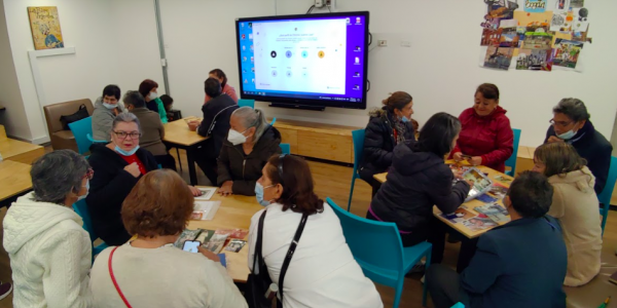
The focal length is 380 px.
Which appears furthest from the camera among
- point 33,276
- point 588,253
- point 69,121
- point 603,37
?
point 69,121

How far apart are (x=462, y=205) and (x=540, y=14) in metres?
2.89

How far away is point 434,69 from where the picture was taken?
4852 mm

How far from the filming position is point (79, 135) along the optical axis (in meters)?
4.14

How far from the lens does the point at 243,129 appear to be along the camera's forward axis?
2.88 m

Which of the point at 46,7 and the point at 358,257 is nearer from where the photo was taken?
the point at 358,257

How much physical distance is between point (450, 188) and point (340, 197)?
7.37 feet

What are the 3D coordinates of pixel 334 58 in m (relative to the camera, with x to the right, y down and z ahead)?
(0.35, -1.29, 5.12)

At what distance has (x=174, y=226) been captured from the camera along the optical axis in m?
1.50

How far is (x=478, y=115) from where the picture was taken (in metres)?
3.42

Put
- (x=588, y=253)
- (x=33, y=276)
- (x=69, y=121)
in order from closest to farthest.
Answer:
(x=33, y=276) < (x=588, y=253) < (x=69, y=121)

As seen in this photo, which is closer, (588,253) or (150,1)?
(588,253)

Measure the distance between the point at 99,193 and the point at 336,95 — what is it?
3.49m

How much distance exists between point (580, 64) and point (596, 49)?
7.7 inches

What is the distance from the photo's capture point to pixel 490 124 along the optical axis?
339 centimetres

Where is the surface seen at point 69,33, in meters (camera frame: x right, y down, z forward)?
(-4.05, -2.05, 6.47)

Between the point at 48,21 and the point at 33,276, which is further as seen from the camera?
the point at 48,21

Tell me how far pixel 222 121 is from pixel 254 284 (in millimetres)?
2624

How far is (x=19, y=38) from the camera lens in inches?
230

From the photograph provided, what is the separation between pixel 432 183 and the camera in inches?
90.5

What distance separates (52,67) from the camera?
6312 mm

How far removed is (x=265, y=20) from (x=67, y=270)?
14.7ft

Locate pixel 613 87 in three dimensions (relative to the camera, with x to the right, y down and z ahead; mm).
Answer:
(3291, -716, 4125)
